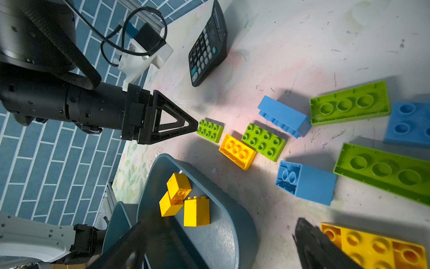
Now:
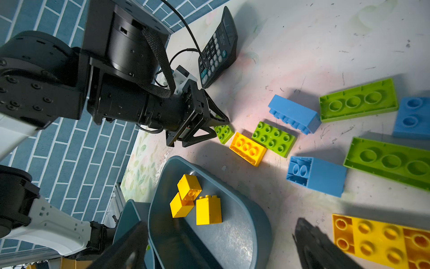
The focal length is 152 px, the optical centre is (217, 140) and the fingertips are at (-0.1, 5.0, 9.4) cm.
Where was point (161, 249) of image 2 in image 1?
[150, 247]
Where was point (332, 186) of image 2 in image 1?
[321, 194]
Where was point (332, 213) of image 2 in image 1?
[321, 222]
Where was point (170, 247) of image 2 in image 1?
[160, 243]
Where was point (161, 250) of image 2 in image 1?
[150, 247]
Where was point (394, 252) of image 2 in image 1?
[383, 266]
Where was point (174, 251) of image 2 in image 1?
[163, 248]
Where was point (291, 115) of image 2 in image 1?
[280, 117]
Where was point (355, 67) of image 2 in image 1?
[347, 67]
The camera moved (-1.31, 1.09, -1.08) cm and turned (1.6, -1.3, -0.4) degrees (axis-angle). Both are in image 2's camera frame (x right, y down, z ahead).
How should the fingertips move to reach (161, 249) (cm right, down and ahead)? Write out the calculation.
Match in image 1: (150, 247)
Lens distortion: small
With the camera's turn undone = (150, 247) rotated by (-1.6, 1.3, 0.4) degrees = (152, 252)
Parallax in x = 152 - 161 = -9 px, too small to triangulate
Depth: about 27.5 cm
Right of the camera: about -10.4 cm
Down from the camera: about 18.6 cm
Offset = (right, down, depth) - fingertips = (-10.4, 18.6, 27.5) - (-0.1, 5.0, 9.4) = (-10.3, 13.6, 18.1) cm
Between the fingers? no
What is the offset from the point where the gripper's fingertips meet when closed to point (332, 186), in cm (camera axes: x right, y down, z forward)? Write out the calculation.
Match in image 1: (321, 194)
Lens distortion: small, but non-square pixels can throw off triangulation
Depth: about 16.1 cm
Right of the camera: about 12.1 cm
Down from the camera: about 4.6 cm
Offset = (right, down, depth) - fingertips = (12.1, 4.6, 16.1) - (-0.1, 5.0, 9.4) = (12.2, -0.4, 6.7) cm
Between the fingers? no
